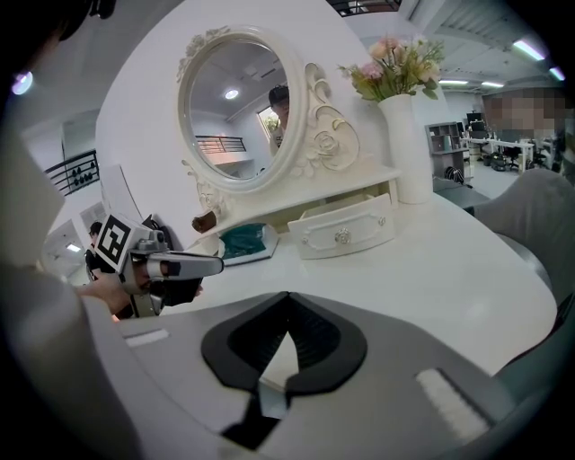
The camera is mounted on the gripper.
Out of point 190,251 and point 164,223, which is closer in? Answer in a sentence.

Checking point 190,251 against point 164,223, the one with less depth is point 190,251.

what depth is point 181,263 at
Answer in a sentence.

The estimated depth of point 181,263 from the camera is 145 mm.

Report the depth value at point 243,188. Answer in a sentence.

The distance from the camera to point 243,188 comes out to 457 mm.

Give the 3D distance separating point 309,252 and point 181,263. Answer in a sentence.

Going straight from point 309,252 to point 181,263 covers 200 mm.

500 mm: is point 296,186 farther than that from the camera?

No

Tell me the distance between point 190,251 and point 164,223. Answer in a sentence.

Point 164,223 lies at a distance from point 190,251 of about 751 mm.

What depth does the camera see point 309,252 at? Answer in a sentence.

Point 309,252 is at a depth of 239 mm.

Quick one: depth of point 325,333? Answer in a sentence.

Point 325,333 is at a depth of 63 mm.

